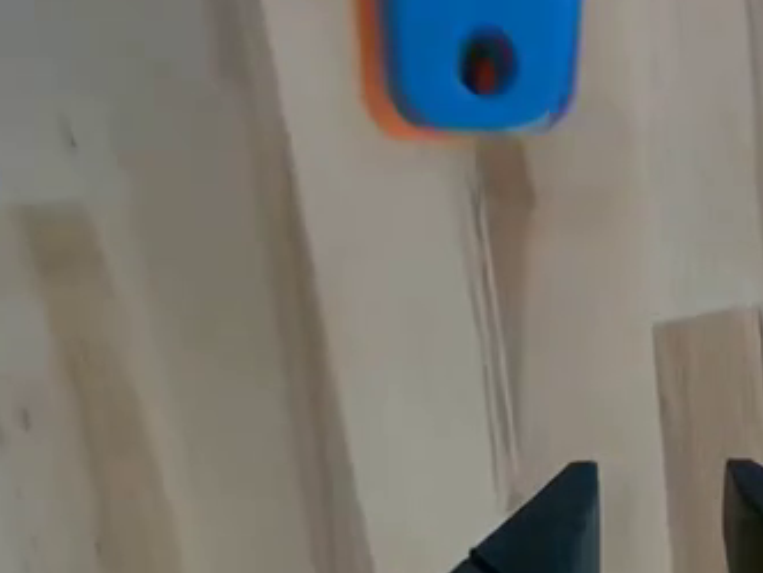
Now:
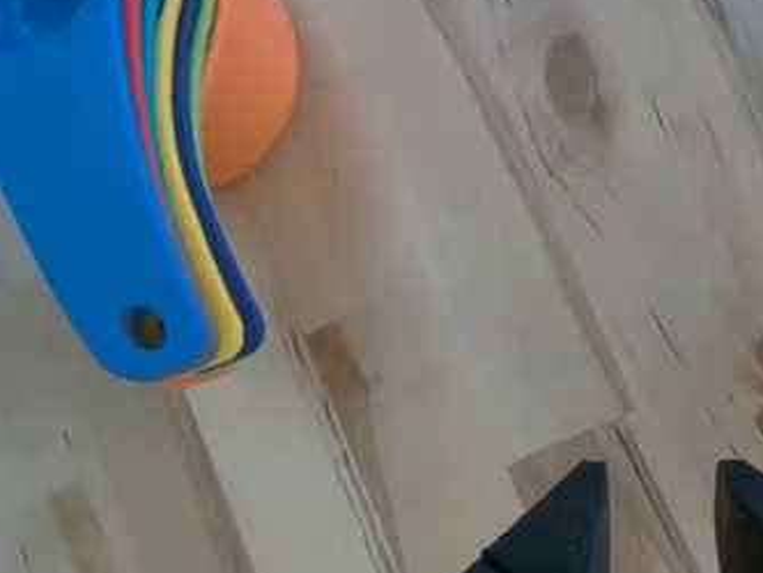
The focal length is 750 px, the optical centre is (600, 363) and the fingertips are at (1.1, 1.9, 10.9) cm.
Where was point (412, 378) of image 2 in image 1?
[581, 207]
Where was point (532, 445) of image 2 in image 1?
[681, 310]
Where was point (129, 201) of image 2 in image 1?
out of view
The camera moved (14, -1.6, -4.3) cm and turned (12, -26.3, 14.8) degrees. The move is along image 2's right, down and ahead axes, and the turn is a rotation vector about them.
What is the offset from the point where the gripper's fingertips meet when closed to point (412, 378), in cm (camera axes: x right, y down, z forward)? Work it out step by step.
In image 1: (581, 207)
Lens distortion: small
Without the rotation = (581, 207) rotated by (-12, 26.3, -14.8) degrees = (918, 324)
Parallax in x = 918 - 412 = 506 px
Pixels from centre = 918 - 600 = 318 px
Depth = (focal length · move right - pixels from centre · move ahead) / parallax = (750 · 14 - 318 · (-4.3)) / 506 = (10500 - (-1367.4)) / 506 = 11867.4 / 506 = 23.5 cm
Right of the camera = (x - centre x) · depth / focal length = (412 - 600) · 23.5 / 750 = -5.9 cm
Down from the camera = (y - centre y) · depth / focal length = (378 - 363) · 23.5 / 750 = 0.5 cm
From the fingertips = (right, down, depth) - fingertips = (-5.9, 0.5, 23.5) - (1.1, 1.9, 10.9) = (-7.0, -1.4, 12.6) cm
Between the fingers? no
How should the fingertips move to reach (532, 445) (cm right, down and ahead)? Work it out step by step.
In image 1: (681, 310)
Lens distortion: small
Without the rotation = (681, 310) rotated by (-12, 26.3, -14.8) degrees = (1077, 400)
Parallax in x = 1077 - 532 = 545 px
Pixels from centre = 1077 - 600 = 477 px
Depth = (focal length · move right - pixels from centre · move ahead) / parallax = (750 · 14 - 477 · (-4.3)) / 545 = (10500 - (-2051.1)) / 545 = 12551.1 / 545 = 23.0 cm
Right of the camera = (x - centre x) · depth / focal length = (532 - 600) · 23.0 / 750 = -2.1 cm
Down from the camera = (y - centre y) · depth / focal length = (445 - 363) · 23.0 / 750 = 2.5 cm
From the fingertips = (right, down, depth) - fingertips = (-2.1, 2.5, 23.0) - (1.1, 1.9, 10.9) = (-3.2, 0.6, 12.1) cm
Between the fingers? no
